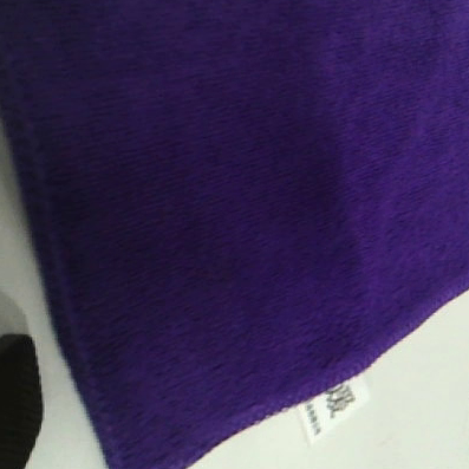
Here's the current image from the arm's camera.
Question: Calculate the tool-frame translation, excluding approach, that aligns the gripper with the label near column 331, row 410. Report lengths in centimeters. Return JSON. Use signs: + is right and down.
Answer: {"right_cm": 2.2, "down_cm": 3.8}

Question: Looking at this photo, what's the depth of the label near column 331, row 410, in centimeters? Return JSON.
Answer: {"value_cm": 16.8}

